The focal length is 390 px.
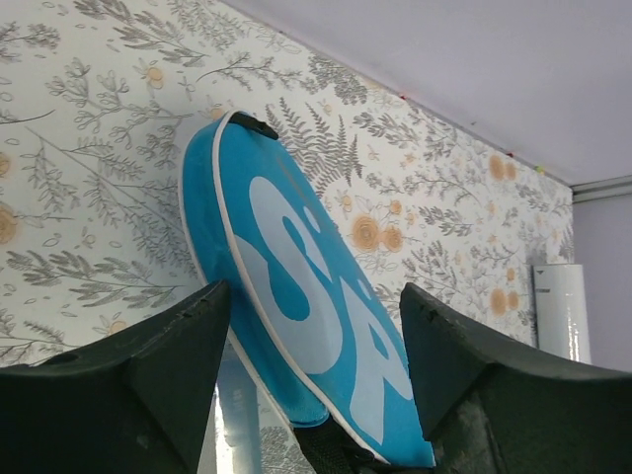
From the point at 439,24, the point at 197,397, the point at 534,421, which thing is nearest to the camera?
the point at 534,421

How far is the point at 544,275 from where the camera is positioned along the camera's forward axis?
0.580m

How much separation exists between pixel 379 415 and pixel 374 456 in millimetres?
27

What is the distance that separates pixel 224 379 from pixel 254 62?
283mm

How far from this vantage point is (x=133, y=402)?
7.3cm

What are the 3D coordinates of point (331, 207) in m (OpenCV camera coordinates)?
(0.014, -0.034, 0.399)

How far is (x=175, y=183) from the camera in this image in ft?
1.023

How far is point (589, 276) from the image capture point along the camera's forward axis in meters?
0.730

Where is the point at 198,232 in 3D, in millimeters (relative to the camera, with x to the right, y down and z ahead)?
(-50, -3, 162)

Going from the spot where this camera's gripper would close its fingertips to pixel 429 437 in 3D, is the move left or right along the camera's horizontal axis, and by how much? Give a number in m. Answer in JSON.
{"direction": "right", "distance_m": 0.034}

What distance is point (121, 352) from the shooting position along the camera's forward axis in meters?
0.079

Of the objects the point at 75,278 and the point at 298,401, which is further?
the point at 75,278

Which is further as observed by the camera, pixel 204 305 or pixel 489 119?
pixel 489 119

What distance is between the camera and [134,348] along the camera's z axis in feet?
0.268

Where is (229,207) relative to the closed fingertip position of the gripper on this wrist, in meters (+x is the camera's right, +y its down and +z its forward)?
(-0.036, -0.034, 0.018)

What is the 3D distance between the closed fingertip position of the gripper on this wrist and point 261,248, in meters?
0.038

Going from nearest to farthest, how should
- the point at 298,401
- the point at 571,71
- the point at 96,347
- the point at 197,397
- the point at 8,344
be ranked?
the point at 96,347 < the point at 197,397 < the point at 298,401 < the point at 8,344 < the point at 571,71

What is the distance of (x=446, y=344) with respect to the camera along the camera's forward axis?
0.095 m

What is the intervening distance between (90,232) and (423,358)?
0.255 m

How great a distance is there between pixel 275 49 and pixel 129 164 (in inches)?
7.33

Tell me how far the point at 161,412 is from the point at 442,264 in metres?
0.449

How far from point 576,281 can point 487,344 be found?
58.6cm

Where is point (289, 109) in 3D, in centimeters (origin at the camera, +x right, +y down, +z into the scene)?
(-2.7, -13.1, 38.2)

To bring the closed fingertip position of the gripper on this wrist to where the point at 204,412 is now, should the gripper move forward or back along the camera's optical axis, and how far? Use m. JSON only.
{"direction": "back", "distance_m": 0.031}

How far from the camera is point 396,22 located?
0.371 metres

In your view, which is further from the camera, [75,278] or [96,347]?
[75,278]

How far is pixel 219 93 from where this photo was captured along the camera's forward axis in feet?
1.120
